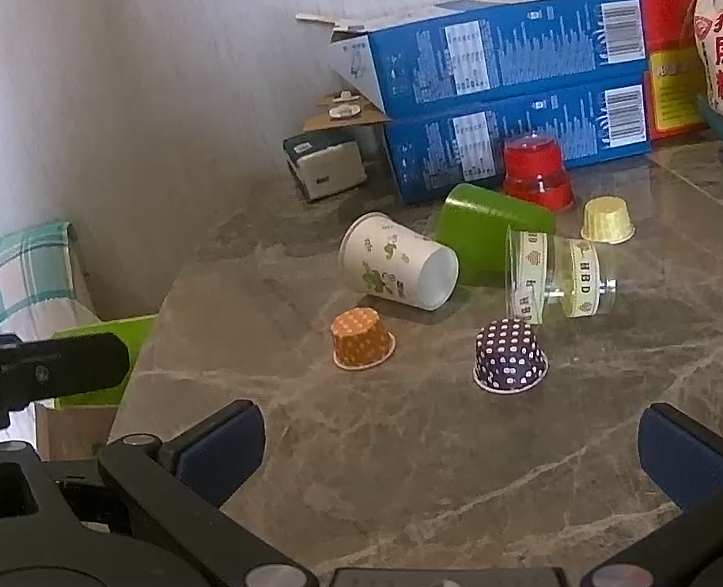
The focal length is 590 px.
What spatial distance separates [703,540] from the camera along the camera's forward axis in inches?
2.30

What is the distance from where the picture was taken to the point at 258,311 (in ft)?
1.85

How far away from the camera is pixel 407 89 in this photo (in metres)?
0.61

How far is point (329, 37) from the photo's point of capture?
82.5cm

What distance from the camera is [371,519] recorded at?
1.026 ft

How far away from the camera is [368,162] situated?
817mm

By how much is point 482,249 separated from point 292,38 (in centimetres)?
53.3

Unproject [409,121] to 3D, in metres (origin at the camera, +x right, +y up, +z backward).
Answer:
(0.050, 0.189, -0.629)

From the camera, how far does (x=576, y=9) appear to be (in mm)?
561

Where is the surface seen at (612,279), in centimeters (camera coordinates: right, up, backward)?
(17.4, 0.9, -38.4)

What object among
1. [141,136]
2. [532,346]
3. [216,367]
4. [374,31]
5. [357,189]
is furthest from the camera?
[141,136]

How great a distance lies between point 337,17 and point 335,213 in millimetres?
318

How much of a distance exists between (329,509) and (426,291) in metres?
0.20

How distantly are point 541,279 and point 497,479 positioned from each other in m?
0.14

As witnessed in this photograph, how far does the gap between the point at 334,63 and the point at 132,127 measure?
43.2 centimetres

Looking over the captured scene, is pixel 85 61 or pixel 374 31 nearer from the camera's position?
pixel 374 31

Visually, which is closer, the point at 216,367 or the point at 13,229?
the point at 216,367

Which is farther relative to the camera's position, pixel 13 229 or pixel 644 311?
pixel 13 229

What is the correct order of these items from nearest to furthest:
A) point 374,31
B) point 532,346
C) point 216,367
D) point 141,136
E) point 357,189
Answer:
point 532,346, point 216,367, point 374,31, point 357,189, point 141,136

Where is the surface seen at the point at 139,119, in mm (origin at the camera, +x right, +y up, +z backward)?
(-361, 269, -867)

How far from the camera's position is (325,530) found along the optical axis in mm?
315

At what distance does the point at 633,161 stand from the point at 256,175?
0.57 metres

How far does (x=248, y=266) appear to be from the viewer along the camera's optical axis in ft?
2.17
